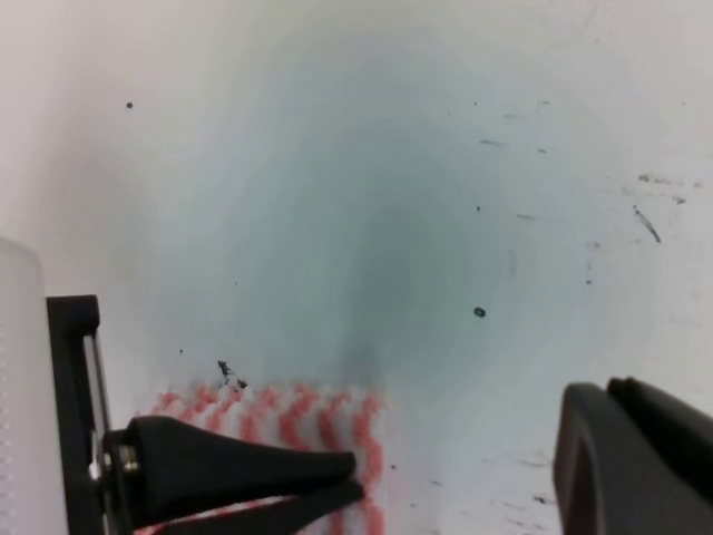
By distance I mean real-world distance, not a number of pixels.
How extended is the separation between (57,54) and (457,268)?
19.2cm

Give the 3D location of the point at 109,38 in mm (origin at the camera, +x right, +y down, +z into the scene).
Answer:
(-96, -102, 281)

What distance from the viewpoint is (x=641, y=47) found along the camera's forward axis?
22.3cm

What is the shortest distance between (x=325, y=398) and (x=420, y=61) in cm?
12.6

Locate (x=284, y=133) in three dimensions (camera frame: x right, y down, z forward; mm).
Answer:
(-23, -59, 259)

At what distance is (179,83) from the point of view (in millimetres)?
272

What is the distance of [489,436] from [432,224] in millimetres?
76

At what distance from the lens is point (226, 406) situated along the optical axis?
0.258m

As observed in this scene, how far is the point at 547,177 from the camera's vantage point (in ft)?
0.758

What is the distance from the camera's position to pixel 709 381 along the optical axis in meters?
0.213

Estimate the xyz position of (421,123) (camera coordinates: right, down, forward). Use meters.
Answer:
(0.028, -0.059, 0.244)

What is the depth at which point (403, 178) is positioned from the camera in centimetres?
24.5

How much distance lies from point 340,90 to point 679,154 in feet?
0.387

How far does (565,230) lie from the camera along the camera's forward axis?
0.229 meters

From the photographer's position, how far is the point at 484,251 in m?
0.236

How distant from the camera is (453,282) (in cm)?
23.9

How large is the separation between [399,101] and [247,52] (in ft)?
0.211

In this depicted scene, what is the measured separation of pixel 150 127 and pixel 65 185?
4.5cm
